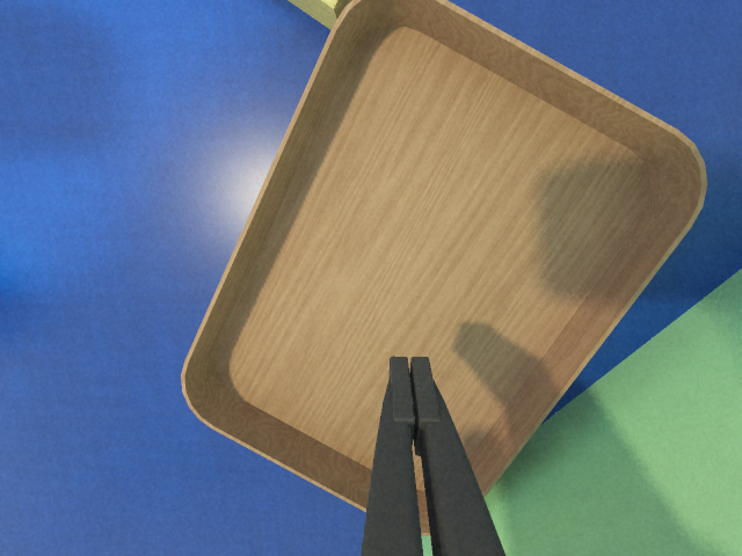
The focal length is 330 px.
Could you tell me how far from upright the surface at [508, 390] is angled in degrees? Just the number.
89
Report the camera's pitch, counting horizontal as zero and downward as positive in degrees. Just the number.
78
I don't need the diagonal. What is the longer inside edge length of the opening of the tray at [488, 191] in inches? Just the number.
7.3
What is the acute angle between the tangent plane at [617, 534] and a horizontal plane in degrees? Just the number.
90
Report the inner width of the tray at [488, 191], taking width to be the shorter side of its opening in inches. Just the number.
5.4
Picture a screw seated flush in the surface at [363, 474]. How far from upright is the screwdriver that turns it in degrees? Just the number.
90
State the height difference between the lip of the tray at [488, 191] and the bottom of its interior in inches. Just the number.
0.9
